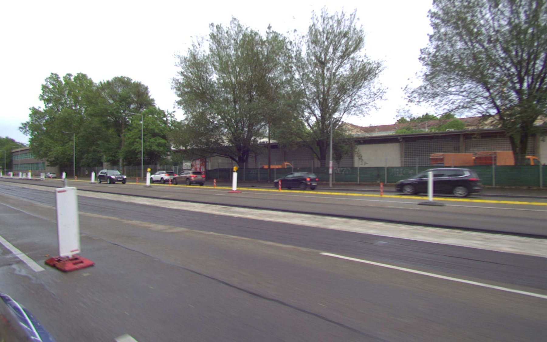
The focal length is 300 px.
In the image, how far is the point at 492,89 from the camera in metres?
21.8

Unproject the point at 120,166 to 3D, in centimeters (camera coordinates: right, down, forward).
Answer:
(-3187, -88, 6252)

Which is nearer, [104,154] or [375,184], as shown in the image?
[375,184]

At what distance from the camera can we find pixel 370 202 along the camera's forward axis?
13483mm

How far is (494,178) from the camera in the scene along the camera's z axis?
650 inches

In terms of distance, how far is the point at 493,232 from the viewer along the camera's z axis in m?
7.07

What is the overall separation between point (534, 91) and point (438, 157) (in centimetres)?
931

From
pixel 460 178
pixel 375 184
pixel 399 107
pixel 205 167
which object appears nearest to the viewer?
pixel 460 178

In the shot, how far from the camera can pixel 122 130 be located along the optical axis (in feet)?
210

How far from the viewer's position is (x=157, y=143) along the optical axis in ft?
162

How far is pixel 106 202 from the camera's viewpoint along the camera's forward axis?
17652 mm

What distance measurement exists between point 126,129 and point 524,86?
211 feet

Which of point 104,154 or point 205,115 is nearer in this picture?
point 205,115

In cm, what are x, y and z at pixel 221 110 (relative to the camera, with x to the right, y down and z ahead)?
(-505, -566, 2919)

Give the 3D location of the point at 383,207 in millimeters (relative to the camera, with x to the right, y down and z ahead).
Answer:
(4059, 1300, 11322)

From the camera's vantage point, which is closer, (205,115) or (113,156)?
(205,115)

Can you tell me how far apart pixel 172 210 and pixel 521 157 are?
22876 millimetres

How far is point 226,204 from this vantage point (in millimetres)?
13989

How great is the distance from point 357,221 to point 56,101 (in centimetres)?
9119

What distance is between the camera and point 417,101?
2111 centimetres

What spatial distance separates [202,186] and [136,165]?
30.8m

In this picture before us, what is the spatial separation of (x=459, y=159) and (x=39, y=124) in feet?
306

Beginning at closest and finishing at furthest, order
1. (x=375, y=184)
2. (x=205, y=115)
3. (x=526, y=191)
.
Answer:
(x=526, y=191)
(x=375, y=184)
(x=205, y=115)
